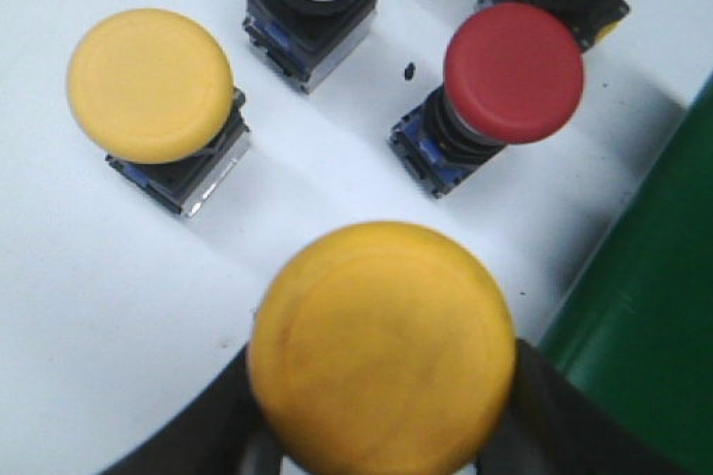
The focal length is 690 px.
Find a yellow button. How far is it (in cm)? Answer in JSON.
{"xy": [384, 345], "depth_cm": 10.0}
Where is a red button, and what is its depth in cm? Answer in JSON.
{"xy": [514, 76], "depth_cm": 18.0}
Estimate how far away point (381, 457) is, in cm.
9.7
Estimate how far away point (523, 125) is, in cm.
17.9
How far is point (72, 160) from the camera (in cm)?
23.4
